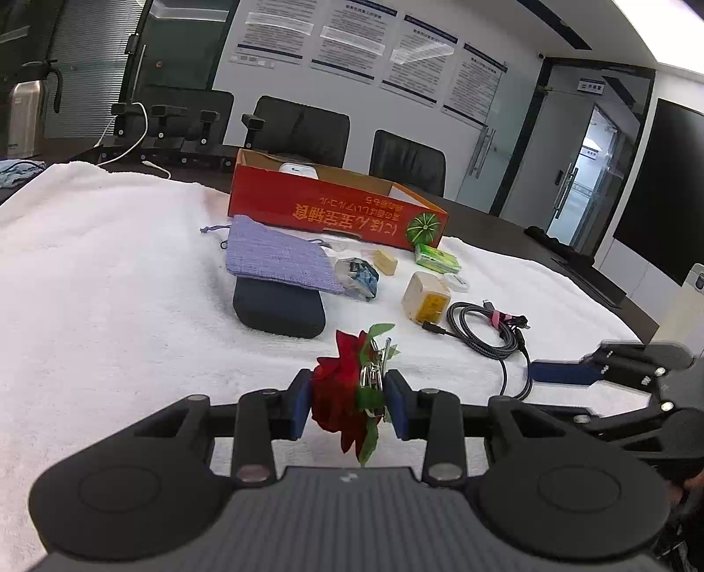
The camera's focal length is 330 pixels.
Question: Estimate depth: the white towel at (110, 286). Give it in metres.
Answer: 0.216 m

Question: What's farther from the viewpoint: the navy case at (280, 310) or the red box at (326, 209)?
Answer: the red box

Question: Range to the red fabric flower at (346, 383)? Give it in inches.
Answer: 5.3 in

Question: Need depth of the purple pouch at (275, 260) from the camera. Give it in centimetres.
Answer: 25.9 cm

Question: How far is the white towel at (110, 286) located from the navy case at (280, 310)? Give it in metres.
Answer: 0.148 m

